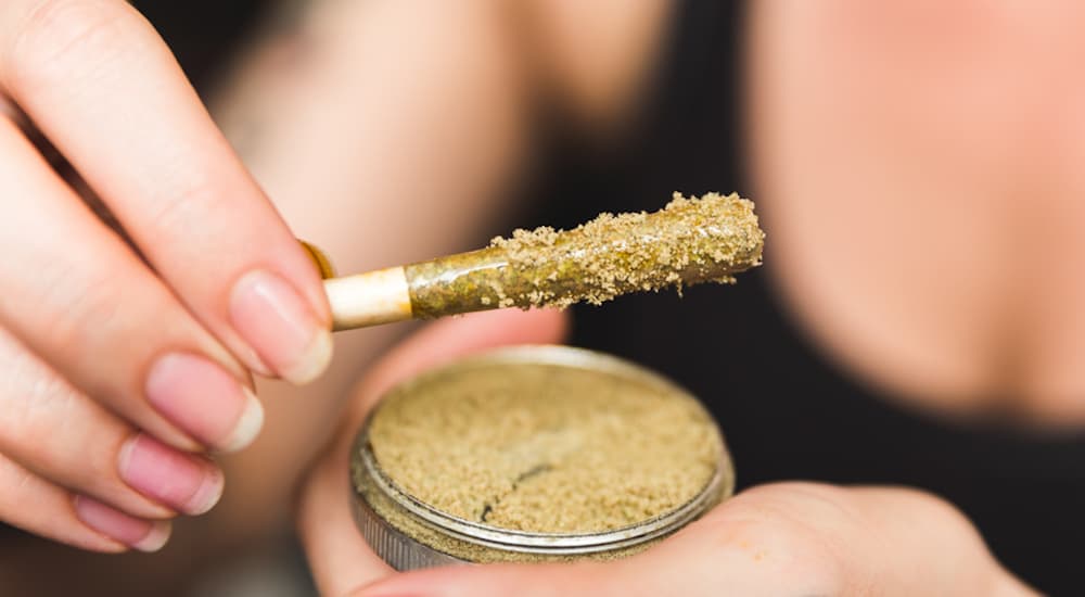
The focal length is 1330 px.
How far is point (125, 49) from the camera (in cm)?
19.0
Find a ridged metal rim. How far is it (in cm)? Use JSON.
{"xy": [521, 536], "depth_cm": 18.3}
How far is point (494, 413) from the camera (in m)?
0.221
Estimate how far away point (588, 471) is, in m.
0.205
